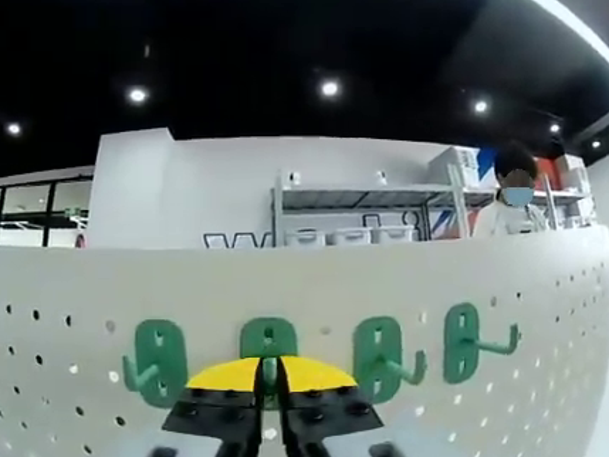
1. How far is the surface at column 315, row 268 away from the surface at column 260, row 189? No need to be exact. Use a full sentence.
The estimated distance from the surface at column 260, row 189 to the surface at column 315, row 268 is 2.58 m.
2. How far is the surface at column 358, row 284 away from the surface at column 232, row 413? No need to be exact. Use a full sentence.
The estimated distance from the surface at column 232, row 413 to the surface at column 358, row 284 is 0.08 m.
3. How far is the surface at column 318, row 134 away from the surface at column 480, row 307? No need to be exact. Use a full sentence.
The estimated distance from the surface at column 480, row 307 to the surface at column 318, row 134 is 3.08 m.
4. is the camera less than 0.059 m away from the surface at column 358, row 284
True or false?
False
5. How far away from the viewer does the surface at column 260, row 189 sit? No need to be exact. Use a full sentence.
The estimated depth of the surface at column 260, row 189 from the camera is 2.66 m.
